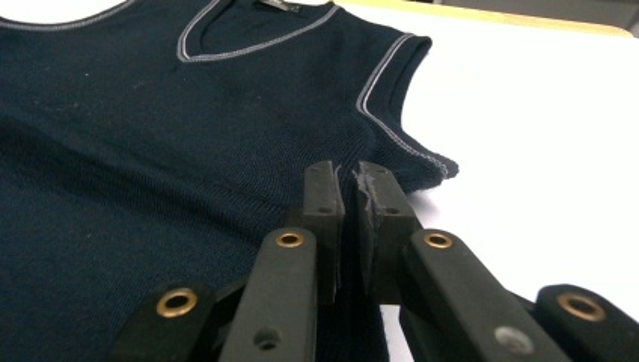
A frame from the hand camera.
### Quick one: depth of the spot at (436,223) (cm)?
17.7 centimeters.

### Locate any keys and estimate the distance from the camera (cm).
I can't tell, because I don't see any keys.

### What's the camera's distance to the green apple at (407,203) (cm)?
I don't see the green apple anywhere in the frame.

### Do you have the pale-trimmed armhole in sight?
Yes.

